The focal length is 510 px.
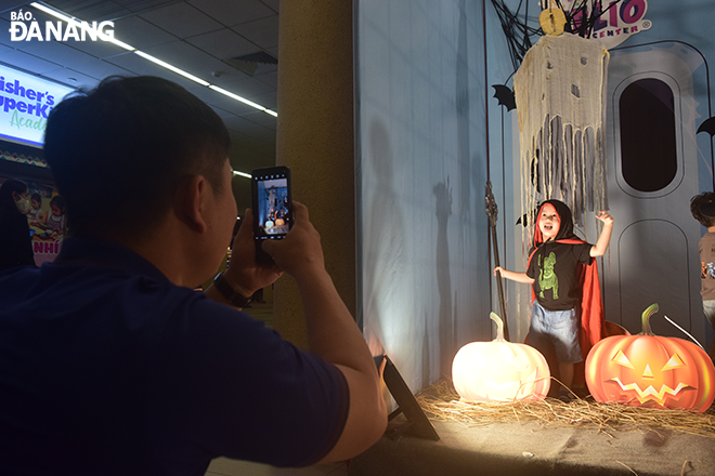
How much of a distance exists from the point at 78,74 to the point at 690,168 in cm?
678

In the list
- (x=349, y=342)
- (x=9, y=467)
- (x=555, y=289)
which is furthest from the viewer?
(x=555, y=289)

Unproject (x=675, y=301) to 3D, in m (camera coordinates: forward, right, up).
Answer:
(3.54, 2.23, -0.44)

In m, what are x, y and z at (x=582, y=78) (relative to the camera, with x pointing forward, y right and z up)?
(3.07, 1.37, 0.97)

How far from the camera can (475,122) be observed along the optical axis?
3.84 m

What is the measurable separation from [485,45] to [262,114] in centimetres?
485

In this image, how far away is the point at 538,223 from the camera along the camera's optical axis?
303 centimetres

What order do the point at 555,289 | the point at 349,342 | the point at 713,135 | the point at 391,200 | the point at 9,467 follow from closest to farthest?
the point at 9,467, the point at 349,342, the point at 391,200, the point at 555,289, the point at 713,135

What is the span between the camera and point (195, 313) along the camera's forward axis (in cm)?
45

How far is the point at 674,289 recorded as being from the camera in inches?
140

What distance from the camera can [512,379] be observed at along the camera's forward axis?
8.08ft

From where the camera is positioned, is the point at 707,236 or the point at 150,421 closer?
the point at 150,421

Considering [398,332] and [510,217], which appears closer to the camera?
[398,332]

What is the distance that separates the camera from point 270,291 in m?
13.7

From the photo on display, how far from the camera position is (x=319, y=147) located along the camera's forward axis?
2211 millimetres

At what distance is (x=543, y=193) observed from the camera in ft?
10.8

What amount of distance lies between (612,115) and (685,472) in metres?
2.80

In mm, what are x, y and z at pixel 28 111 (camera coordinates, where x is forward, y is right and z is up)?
(6688, -4351, 1670)

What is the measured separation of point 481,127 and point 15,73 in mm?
5980

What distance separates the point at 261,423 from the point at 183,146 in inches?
12.2

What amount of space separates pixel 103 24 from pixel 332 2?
402 centimetres

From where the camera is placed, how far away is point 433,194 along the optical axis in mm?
2932

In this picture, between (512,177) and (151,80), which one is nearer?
(151,80)
